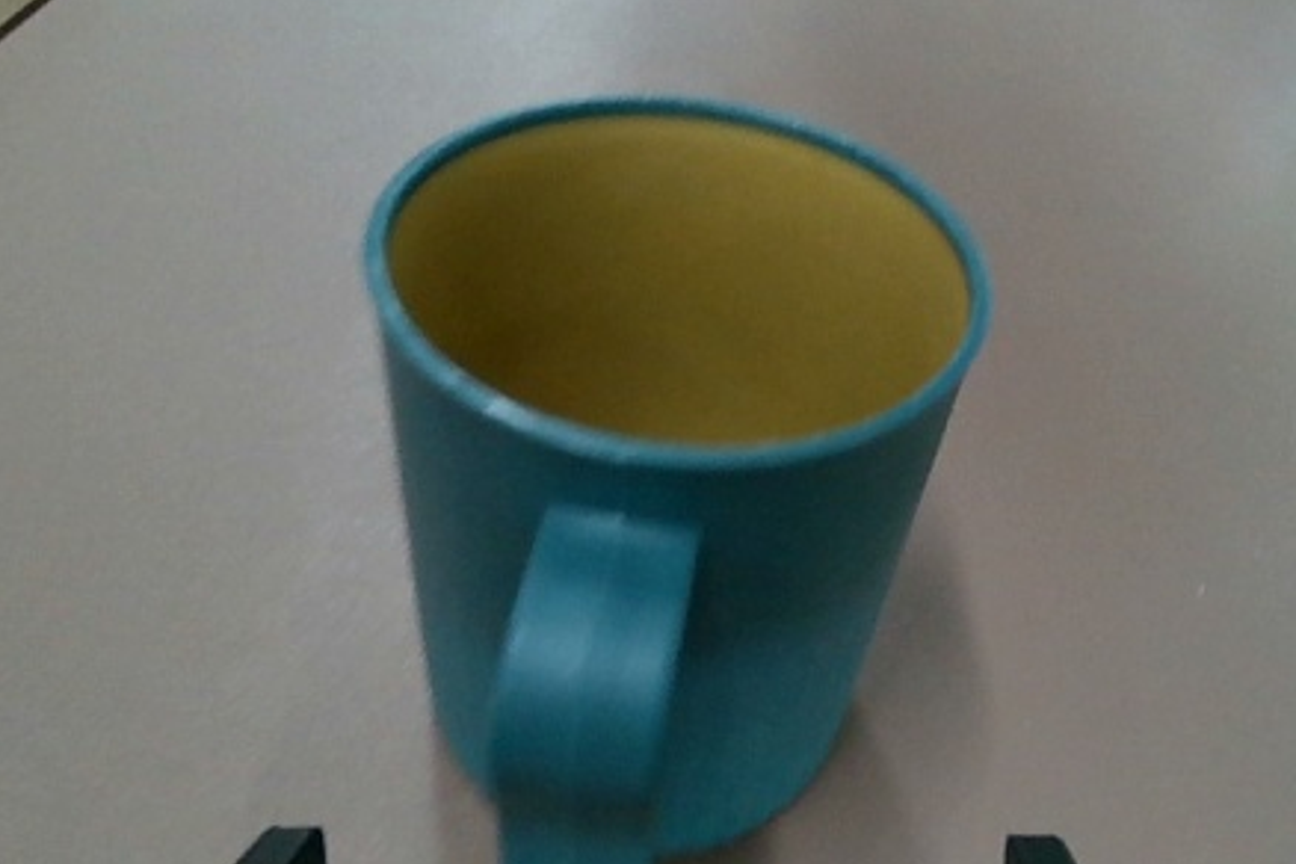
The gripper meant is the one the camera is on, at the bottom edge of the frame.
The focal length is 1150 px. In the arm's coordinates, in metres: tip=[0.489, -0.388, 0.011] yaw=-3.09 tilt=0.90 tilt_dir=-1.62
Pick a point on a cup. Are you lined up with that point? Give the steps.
Cup: pixel (684, 326)
Spot straight below the gripper: (671, 854)
Error right in the image ≈ -0.002 m
Error up in the image ≈ 0.079 m
Image right, in the arm's axes = (cos(yaw), sin(yaw)) = (cos(-3.09), sin(-3.09)) = (-0.999, -0.052)
Image up, in the arm's axes = (-sin(yaw), cos(yaw)) = (0.052, -0.999)
Move = error right × image right + error up × image up = -0.002 × (-0.999, -0.052) + 0.079 × (0.052, -0.999) = (0.006, -0.079) m
Goal = tip + move = (0.489, -0.388) + (0.006, -0.079) = (0.495, -0.467) m
Distance to move = √(0.006² + (-0.079)²) = 0.079 m
Lined up (within 0.02 m)? 0.079 ≥ 0.02, so no
